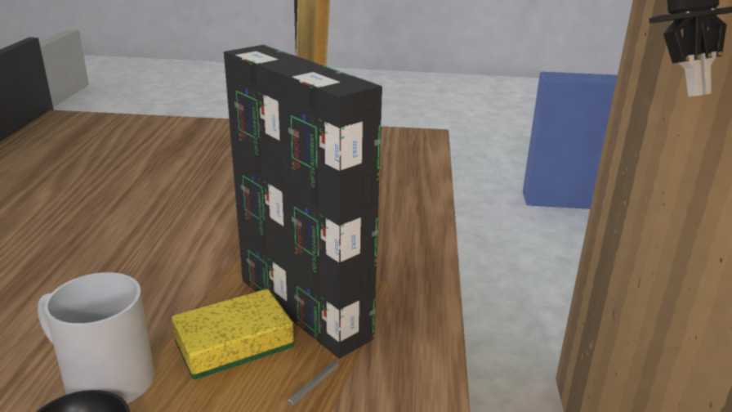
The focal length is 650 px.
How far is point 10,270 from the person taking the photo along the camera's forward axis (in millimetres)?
834

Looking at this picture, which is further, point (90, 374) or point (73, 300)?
point (73, 300)

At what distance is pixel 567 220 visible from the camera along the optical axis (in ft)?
7.655

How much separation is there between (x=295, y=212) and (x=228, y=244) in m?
0.265

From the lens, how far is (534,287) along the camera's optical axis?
1.954 meters

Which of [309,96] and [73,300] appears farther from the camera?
[73,300]

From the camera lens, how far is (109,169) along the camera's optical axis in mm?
1112

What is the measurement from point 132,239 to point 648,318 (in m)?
0.790

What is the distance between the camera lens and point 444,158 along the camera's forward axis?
3.875 feet

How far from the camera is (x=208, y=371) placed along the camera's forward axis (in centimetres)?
66.4

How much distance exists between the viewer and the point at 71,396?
598 mm

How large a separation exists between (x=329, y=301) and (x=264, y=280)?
0.131 metres

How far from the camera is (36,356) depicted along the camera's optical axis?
2.268 feet

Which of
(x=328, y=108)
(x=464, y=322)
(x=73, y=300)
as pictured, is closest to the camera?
(x=328, y=108)

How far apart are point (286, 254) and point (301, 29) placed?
290mm

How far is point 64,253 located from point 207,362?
34.1 cm

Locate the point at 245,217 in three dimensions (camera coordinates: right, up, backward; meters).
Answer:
(-0.141, -0.014, -0.759)

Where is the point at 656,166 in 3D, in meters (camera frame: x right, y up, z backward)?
(0.458, 0.063, -1.023)

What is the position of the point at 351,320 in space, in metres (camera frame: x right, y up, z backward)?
(-0.015, -0.120, -0.681)

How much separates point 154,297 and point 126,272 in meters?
0.073

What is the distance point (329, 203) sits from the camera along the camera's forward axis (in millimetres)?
617

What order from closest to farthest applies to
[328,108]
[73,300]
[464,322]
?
[328,108]
[73,300]
[464,322]
